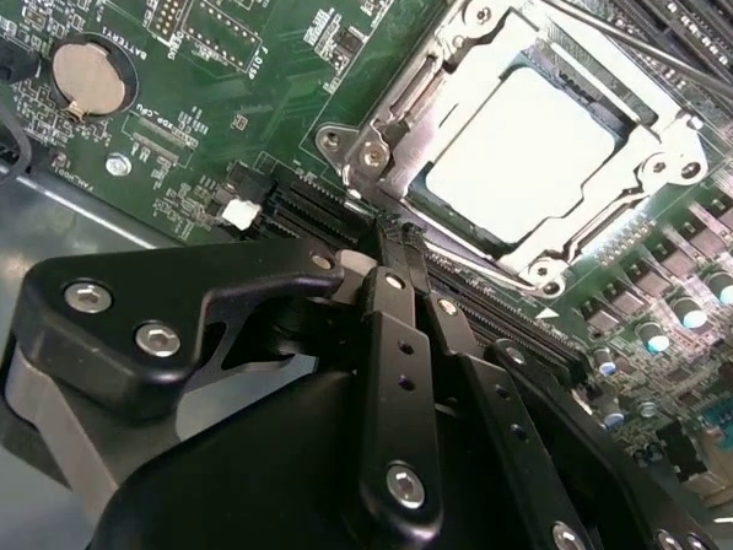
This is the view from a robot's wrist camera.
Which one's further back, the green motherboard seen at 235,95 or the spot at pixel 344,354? green motherboard seen at 235,95
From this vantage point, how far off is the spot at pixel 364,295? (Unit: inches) 4.5
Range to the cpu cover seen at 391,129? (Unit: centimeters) 14.0
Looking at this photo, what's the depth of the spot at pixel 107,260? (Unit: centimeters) 7.8
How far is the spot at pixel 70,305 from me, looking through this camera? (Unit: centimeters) 6.7
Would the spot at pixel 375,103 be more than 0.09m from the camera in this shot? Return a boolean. true
